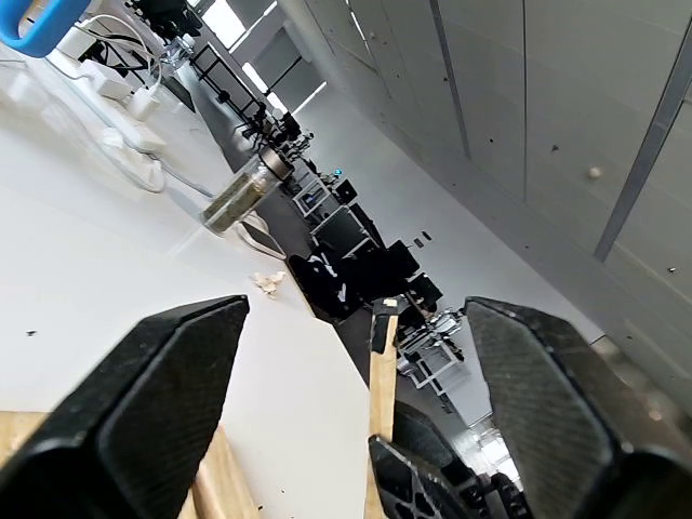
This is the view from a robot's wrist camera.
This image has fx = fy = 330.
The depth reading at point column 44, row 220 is 298 millimetres.
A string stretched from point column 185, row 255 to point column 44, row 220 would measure 166 millimetres.
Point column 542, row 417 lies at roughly 61 millimetres from the camera.
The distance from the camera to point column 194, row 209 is 587 millimetres.
